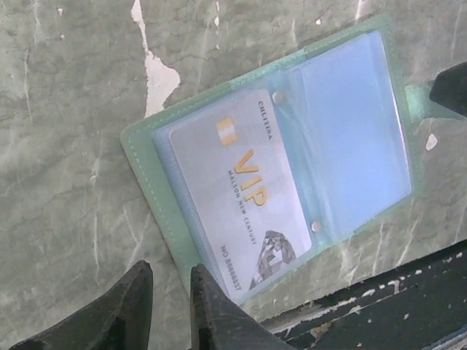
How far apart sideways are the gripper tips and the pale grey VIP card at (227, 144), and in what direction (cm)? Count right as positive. 2
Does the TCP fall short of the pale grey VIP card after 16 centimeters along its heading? no
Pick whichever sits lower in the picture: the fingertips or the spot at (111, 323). the spot at (111, 323)
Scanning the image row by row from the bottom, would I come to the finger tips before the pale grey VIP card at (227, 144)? yes
